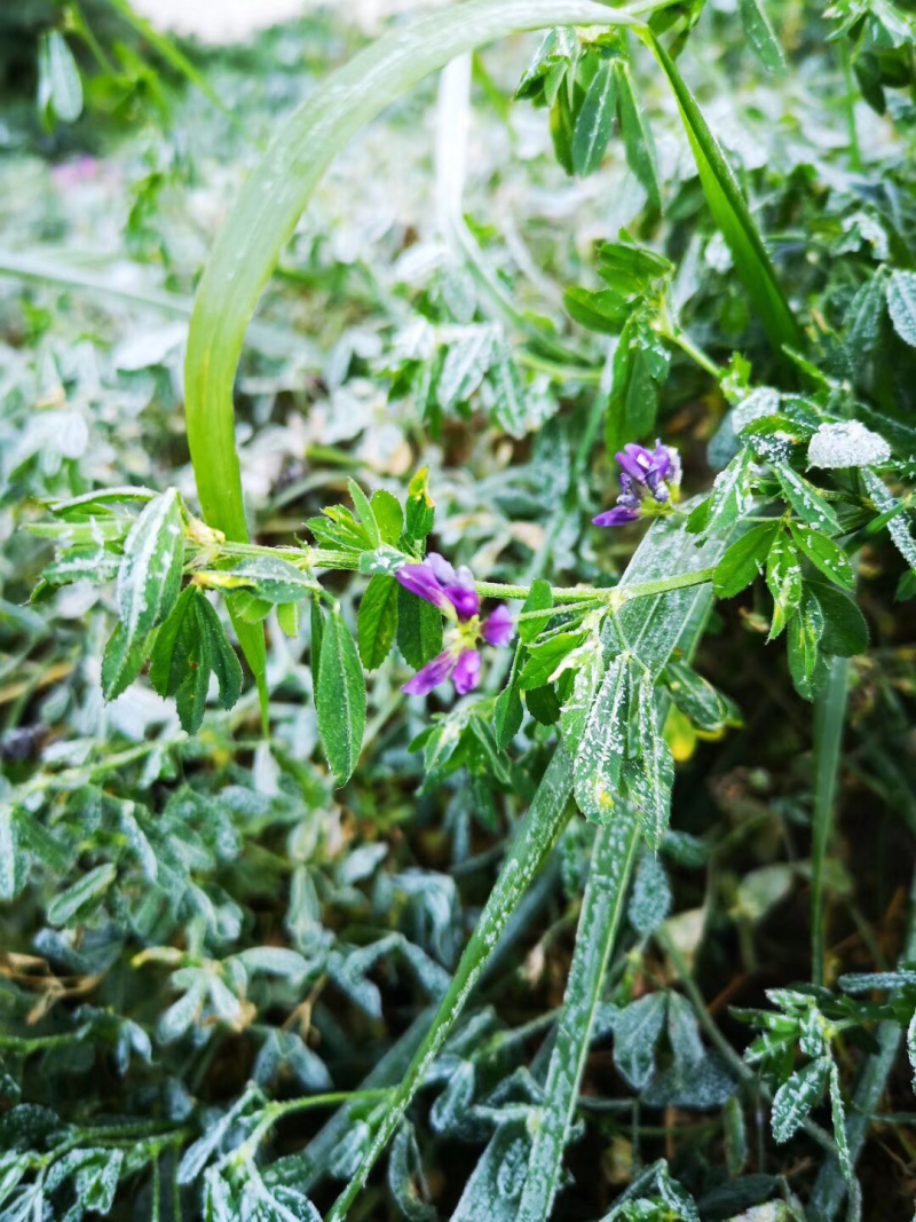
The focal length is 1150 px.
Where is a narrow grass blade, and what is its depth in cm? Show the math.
Position in the image: (610, 853)
Edge pixels: (532, 1220), (684, 530)
Size in pixels = √((684 - 532)² + (1220 - 530)²) = 707 px
True size ≈ 11.2 cm
Distance = focal length · true size / size in pixels = 1150 · 11.2 / 707 = 18.2 cm
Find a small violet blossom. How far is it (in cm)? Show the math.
Position in the image: (463, 620)
Edge pixels: (436, 552), (465, 694)
Size in pixels = √((465 - 436)² + (694 - 552)²) = 145 px
True size ≈ 2.1 cm
Distance = focal length · true size / size in pixels = 1150 · 2.1 / 145 = 16.7 cm
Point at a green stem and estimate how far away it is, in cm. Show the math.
Position in the image: (826, 797)
Edge pixels: (813, 980), (836, 657)
Size in pixels = √((836 - 813)² + (980 - 657)²) = 324 px
True size ≈ 5.8 cm
Distance = focal length · true size / size in pixels = 1150 · 5.8 / 324 = 20.6 cm
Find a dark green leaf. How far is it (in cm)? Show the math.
Position in the image: (340, 699)
Edge pixels: (334, 608), (345, 782)
Size in pixels = √((345 - 334)² + (782 - 608)²) = 174 px
True size ≈ 2.4 cm
Distance = focal length · true size / size in pixels = 1150 · 2.4 / 174 = 15.9 cm
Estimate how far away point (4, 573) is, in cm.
28.3
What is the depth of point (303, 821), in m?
0.239
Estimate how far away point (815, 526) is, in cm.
15.6
